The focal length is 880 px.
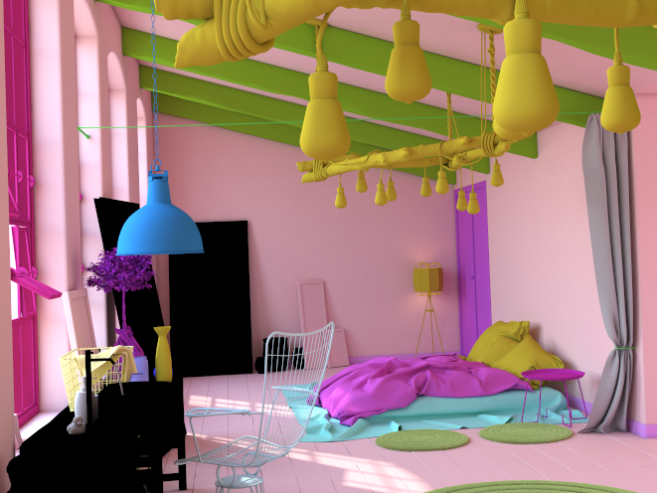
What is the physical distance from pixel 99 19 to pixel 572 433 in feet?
17.9

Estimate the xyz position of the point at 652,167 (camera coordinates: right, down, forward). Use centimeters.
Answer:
(278, -68, 746)

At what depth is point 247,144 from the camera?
1309 cm

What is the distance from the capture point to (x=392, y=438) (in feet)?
25.2

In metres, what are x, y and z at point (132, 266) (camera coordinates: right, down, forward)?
(-1.35, 0.14, 6.11)

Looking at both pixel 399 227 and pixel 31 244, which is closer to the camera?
pixel 31 244

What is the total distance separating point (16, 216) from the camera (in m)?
4.98

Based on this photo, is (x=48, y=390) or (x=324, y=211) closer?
(x=48, y=390)

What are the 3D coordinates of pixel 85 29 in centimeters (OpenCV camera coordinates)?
(-204, -183, 745)

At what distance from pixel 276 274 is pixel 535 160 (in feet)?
15.4

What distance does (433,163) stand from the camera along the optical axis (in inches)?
308

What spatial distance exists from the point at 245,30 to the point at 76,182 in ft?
15.3

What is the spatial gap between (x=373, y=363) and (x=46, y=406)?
4745 mm

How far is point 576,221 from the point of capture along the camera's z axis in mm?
8729

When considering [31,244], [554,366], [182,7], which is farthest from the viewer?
[554,366]

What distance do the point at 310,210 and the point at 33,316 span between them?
25.4 feet

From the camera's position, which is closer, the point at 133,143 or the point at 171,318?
the point at 133,143

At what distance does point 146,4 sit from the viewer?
7328 millimetres

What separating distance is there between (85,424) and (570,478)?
3447 mm

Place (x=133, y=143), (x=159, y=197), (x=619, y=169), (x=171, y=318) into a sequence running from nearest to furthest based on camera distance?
(x=159, y=197) → (x=619, y=169) → (x=133, y=143) → (x=171, y=318)

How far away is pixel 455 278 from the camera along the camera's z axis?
1341 cm

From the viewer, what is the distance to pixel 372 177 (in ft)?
43.6

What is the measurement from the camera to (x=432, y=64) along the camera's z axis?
299 inches
